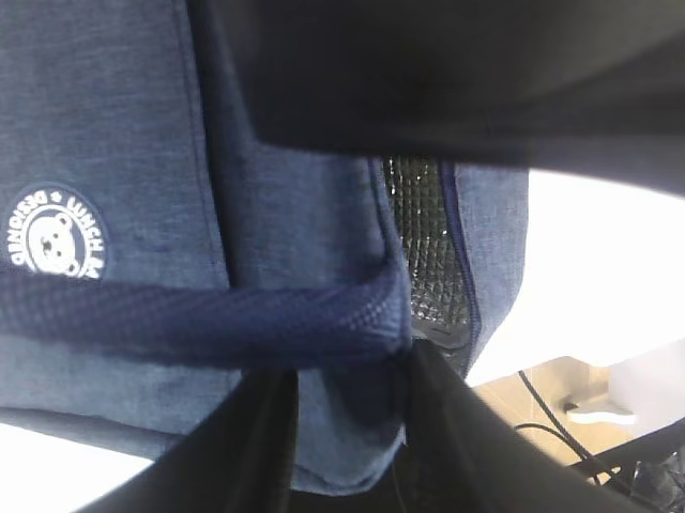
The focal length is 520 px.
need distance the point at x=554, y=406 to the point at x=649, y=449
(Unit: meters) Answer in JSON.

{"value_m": 0.99}

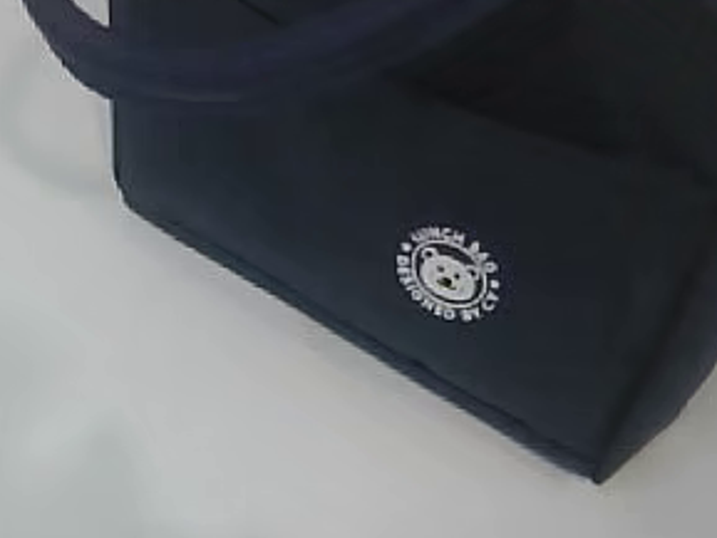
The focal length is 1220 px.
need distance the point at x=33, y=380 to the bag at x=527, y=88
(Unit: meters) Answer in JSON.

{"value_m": 0.20}

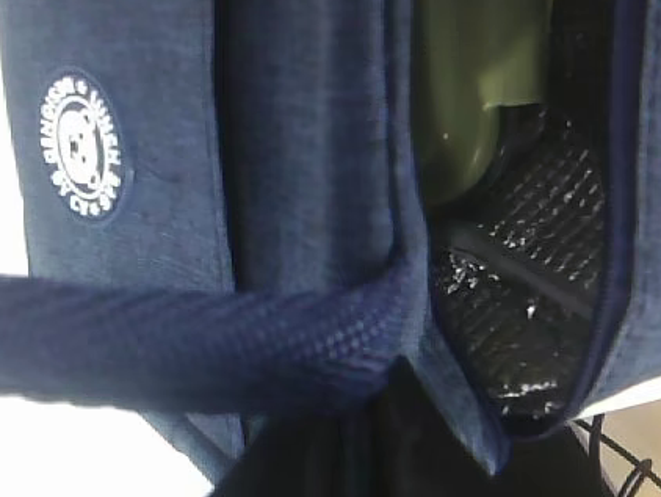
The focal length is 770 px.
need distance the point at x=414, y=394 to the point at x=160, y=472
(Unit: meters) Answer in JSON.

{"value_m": 0.23}

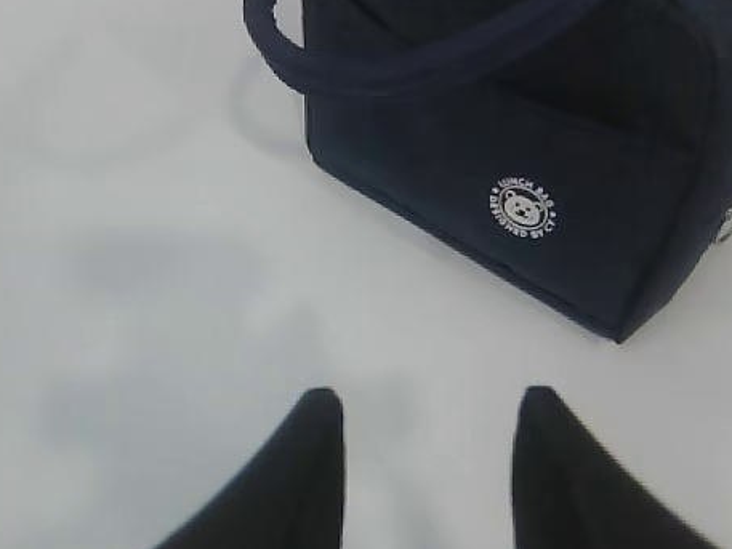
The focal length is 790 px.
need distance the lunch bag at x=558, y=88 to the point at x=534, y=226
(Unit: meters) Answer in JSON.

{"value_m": 0.08}

